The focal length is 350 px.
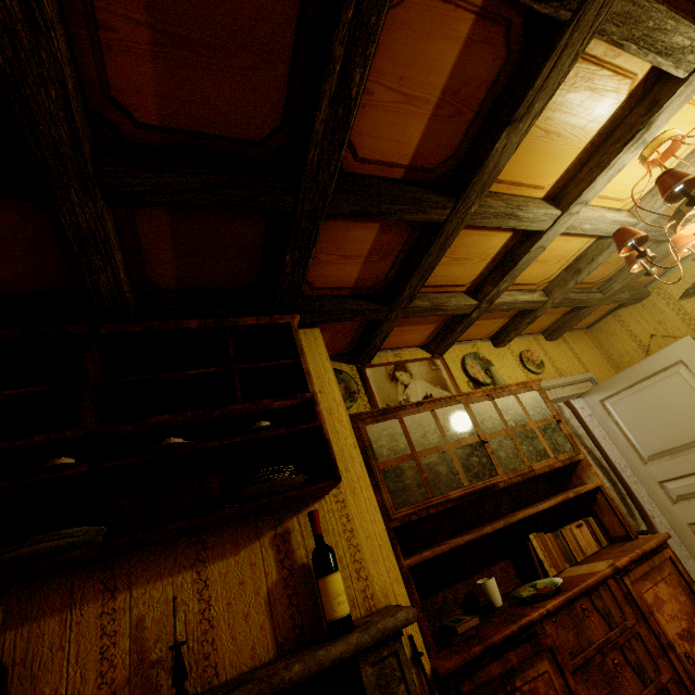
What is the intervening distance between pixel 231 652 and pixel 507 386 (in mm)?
2410

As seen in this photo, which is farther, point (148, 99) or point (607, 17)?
point (607, 17)

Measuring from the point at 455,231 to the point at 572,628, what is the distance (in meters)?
2.18

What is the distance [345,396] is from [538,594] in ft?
5.51

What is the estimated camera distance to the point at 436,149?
1626mm

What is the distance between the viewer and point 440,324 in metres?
3.15

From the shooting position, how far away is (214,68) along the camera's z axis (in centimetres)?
113

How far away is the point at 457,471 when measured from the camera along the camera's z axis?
7.19 feet

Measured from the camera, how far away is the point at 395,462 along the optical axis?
2.13 metres

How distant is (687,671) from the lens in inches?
72.3

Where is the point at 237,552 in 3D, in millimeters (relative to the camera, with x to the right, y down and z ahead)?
(-490, 909, 1544)

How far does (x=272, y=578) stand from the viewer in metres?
1.53

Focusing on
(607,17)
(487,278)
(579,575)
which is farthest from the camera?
(487,278)

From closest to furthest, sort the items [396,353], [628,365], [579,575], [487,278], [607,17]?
[607,17] → [579,575] → [487,278] → [396,353] → [628,365]

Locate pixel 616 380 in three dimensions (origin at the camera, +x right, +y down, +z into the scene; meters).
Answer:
(2.70, 0.33, 3.49)

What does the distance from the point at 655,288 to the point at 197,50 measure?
4756mm

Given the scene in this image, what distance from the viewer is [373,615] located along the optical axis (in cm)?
153

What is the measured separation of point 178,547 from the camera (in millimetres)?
1489

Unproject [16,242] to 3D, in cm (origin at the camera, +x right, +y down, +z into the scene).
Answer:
(-133, -42, 140)

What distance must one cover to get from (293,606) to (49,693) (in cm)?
84

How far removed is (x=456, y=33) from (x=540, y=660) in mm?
2628

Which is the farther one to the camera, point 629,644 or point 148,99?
point 629,644

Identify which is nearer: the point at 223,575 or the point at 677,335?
the point at 223,575
